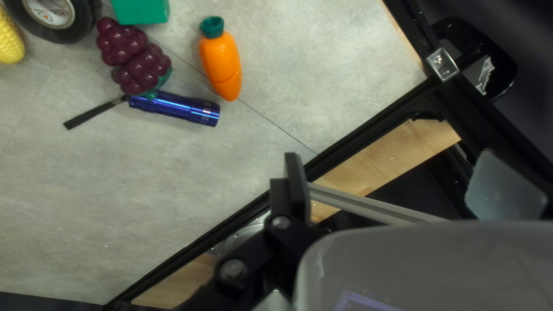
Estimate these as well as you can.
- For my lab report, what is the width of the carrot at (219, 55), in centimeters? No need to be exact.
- 3 cm
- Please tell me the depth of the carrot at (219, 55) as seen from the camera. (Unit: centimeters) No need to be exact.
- 27 cm
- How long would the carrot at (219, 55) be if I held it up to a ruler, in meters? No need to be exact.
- 0.08 m
